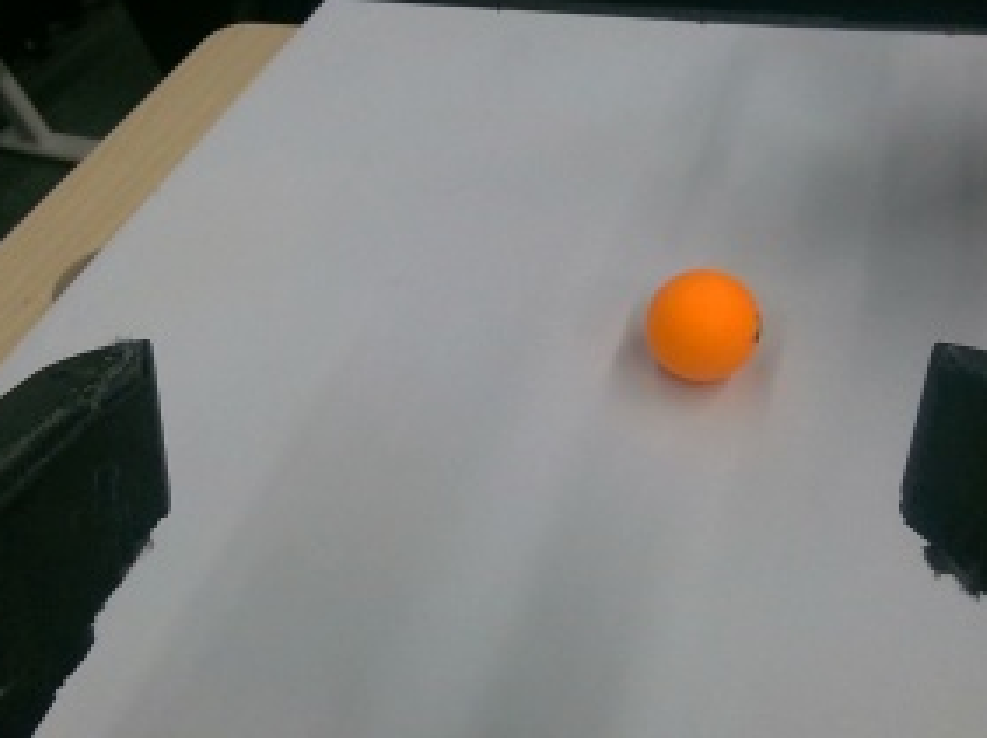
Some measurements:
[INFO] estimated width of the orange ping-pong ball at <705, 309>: 0.039 m
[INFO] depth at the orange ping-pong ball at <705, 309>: 0.259 m
